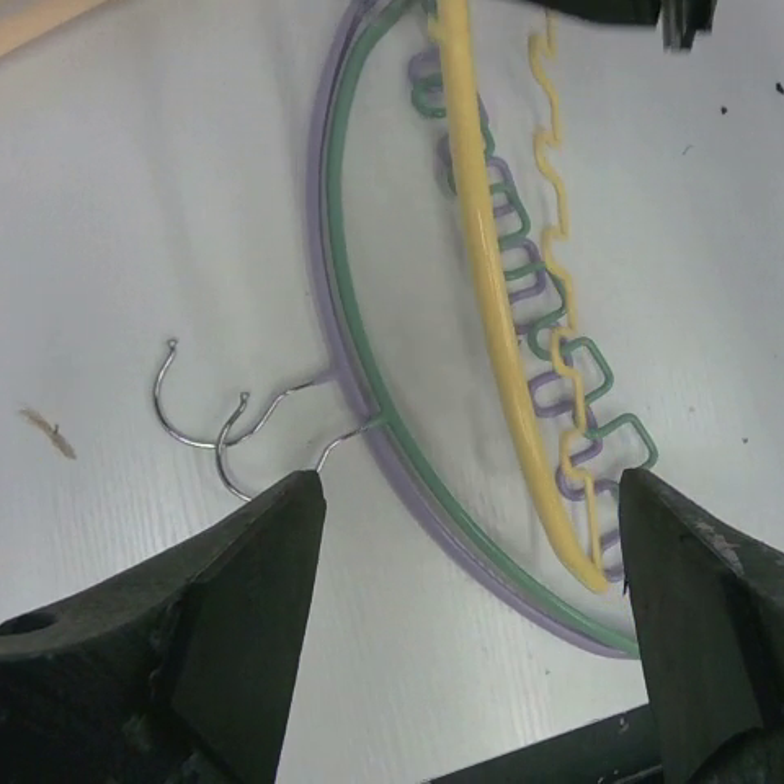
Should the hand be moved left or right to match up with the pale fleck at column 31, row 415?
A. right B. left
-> B
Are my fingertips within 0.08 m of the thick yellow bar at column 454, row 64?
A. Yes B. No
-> B
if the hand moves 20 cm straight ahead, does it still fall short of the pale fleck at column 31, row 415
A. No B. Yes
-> A
